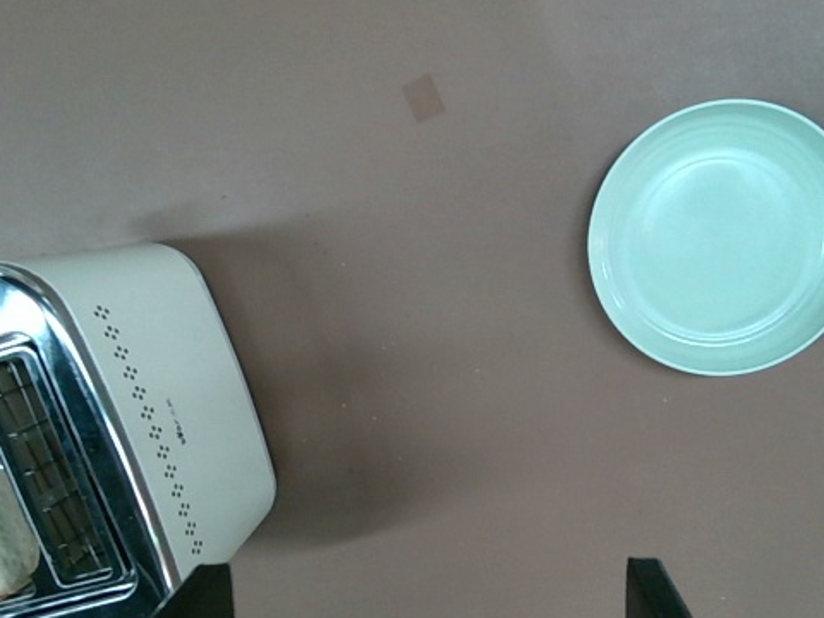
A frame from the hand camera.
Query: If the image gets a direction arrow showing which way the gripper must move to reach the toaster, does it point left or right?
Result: left
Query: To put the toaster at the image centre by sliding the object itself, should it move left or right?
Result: right
